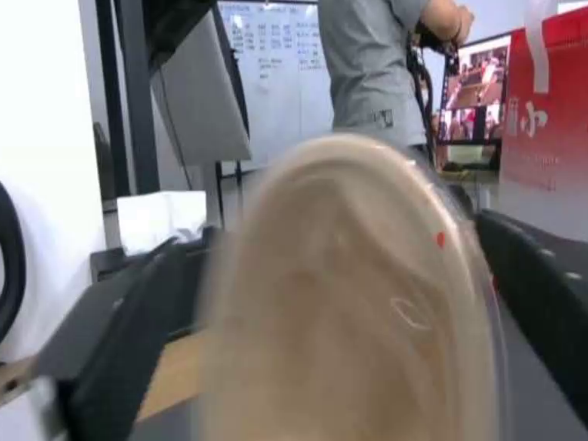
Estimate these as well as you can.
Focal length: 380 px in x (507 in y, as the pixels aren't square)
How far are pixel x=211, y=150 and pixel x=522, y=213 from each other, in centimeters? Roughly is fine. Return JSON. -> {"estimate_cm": 153}
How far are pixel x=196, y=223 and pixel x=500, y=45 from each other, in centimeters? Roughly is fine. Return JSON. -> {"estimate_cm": 150}
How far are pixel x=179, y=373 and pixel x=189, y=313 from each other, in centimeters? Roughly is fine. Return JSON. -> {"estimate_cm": 10}
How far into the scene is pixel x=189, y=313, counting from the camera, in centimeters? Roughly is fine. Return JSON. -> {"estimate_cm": 54}
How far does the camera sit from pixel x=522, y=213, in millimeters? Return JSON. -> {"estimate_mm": 497}
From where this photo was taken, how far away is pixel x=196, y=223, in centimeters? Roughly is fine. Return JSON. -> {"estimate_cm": 58}
